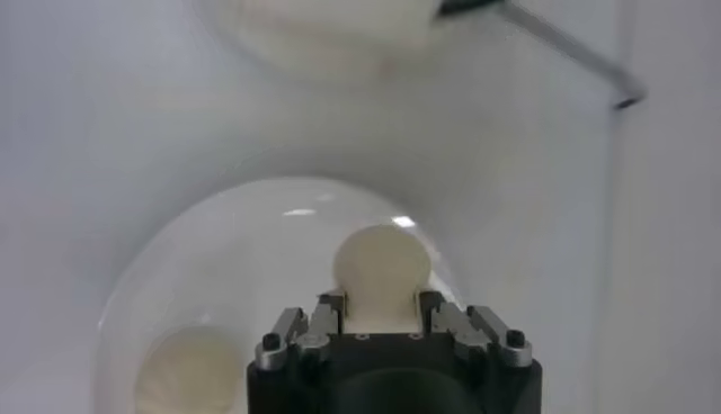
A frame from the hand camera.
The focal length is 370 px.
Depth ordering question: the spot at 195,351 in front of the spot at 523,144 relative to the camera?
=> yes
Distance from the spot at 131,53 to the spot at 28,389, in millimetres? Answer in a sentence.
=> distance from the spot at 28,389 to the spot at 131,53 is roughly 276 mm
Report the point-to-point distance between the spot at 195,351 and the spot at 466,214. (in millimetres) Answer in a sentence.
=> Going straight from the spot at 195,351 to the spot at 466,214 covers 281 mm.
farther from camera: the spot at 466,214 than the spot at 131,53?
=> yes
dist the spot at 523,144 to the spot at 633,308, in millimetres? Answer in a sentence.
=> distance from the spot at 523,144 to the spot at 633,308 is roughly 239 mm
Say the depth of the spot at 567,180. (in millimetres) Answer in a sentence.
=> Looking through the camera, the spot at 567,180 is about 411 mm away.
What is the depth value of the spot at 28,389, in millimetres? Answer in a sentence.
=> The camera depth at the spot at 28,389 is 286 mm.
